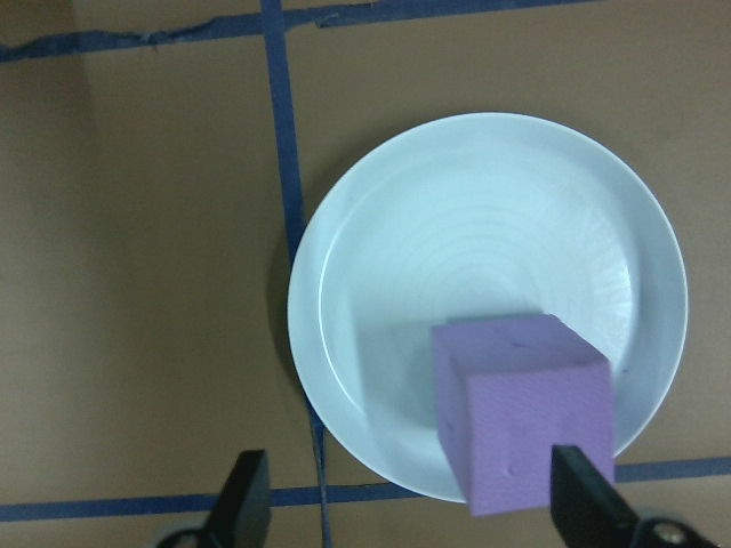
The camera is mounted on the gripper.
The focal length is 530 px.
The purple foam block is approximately 8.1 cm in width.
